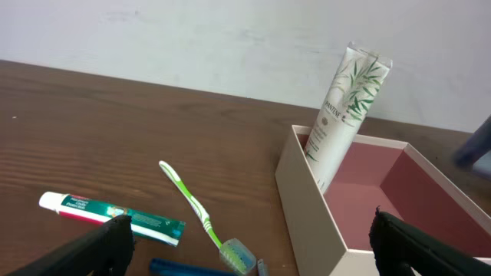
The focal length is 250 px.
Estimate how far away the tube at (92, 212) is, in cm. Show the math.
Real size: about 14.7 cm
Edge pixels: (40, 199), (181, 234)
Size in pixels = sqrt((181 - 40)^2 + (234 - 199)^2) = 145 px
Distance from the camera = focal length * real size / size in pixels = 250 * 14.7 / 145 = 25.3 cm
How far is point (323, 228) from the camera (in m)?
0.225
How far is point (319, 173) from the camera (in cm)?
30.8
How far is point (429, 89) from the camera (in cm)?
66.1
